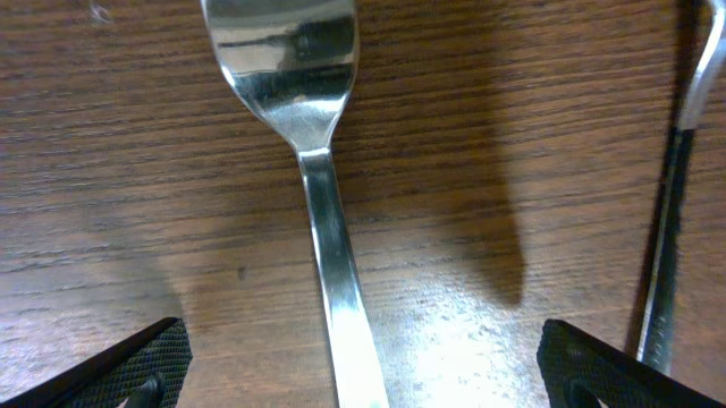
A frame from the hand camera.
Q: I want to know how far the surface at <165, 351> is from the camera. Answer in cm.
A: 8
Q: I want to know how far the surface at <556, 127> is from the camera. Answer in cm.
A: 9
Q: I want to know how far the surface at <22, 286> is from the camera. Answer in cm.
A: 9
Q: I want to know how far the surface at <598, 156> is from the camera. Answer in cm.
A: 9
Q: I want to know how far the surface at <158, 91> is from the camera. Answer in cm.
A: 8
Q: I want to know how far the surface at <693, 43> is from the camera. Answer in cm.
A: 9
